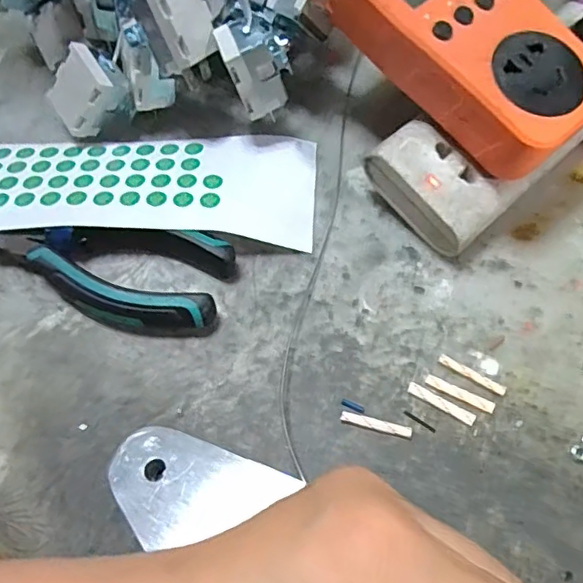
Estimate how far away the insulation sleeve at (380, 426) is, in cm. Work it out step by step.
Endpoints: (340, 415), (412, 434)
True size ≈ 3.1 cm
Size in pixels = √((412 − 340)² + (434 − 415)²) = 74 px
Focal length ≈ 560 px
Depth = focal length × true size ÷ size in pixels = 560 × 3.1 ÷ 74 = 23.5 cm
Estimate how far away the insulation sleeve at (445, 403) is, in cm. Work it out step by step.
Endpoints: (408, 386), (474, 422)
True size ≈ 3.2 cm
Size in pixels = √((474 − 408)² + (422 − 386)²) = 75 px
Depth = focal length × true size ÷ size in pixels = 560 × 3.2 ÷ 75 = 23.9 cm
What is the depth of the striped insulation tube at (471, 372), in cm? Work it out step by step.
Endpoints: (438, 357), (505, 393)
True size ≈ 3.3 cm
Size in pixels = √((505 − 438)² + (393 − 357)²) = 76 px
Depth = focal length × true size ÷ size in pixels = 560 × 3.3 ÷ 76 = 24.3 cm
